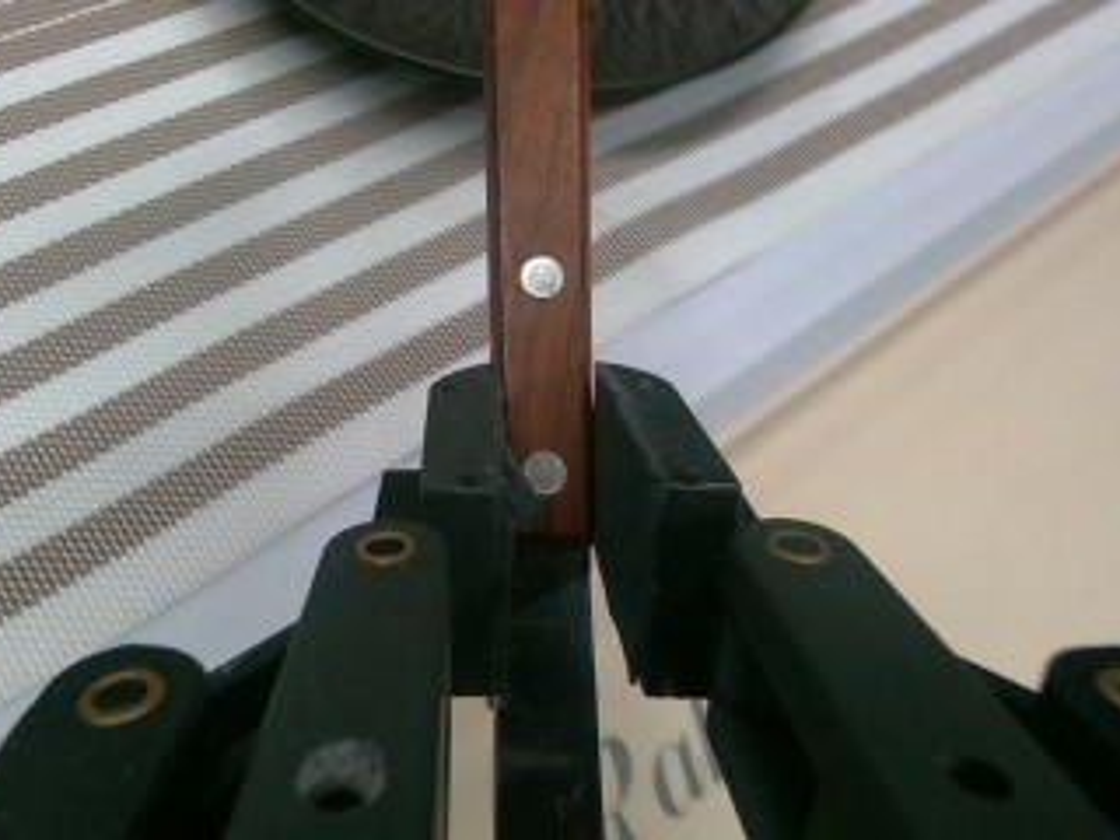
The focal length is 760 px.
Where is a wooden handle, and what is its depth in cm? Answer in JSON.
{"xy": [547, 162], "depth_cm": 9.9}
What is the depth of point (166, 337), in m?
0.178
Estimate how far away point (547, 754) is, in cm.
8.8
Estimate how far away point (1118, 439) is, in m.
0.199
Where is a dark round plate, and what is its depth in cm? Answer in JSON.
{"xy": [663, 40], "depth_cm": 21.7}
